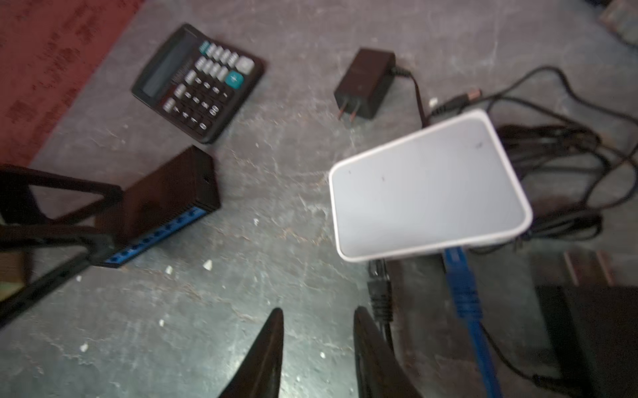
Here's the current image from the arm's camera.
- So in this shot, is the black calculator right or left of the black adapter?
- left
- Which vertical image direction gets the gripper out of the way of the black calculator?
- down
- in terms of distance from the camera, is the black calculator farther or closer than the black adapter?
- farther
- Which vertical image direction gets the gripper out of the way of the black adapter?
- down
